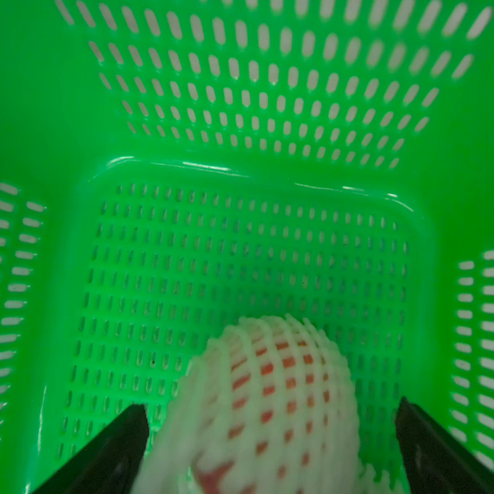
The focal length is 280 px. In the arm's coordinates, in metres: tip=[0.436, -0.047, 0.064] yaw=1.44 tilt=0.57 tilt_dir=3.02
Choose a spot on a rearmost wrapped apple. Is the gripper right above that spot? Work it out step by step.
Rearmost wrapped apple: pixel (269, 376)
Where the gripper would land: (274, 416)
Offset right in the image ≈ -0.003 m
Offset up in the image ≈ 0.012 m
Image right, in the arm's axes = (cos(yaw), sin(yaw)) = (cos(1.44), sin(1.44)) = (0.130, 0.991)
Image up, in the arm's axes = (-sin(yaw), cos(yaw)) = (-0.991, 0.130)
Move = offset right × image right + offset up × image up = -0.003 × (0.130, 0.991) + 0.012 × (-0.991, 0.130) = (-0.012, -0.001) m
Goal = tip + move = (0.436, -0.047) + (-0.012, -0.001) = (0.424, -0.048) m
Length of the move = √((-0.012)² + (-0.001)²) = 0.012 m
Lined up (within 0.02 m)? 0.012 < 0.02, so yes
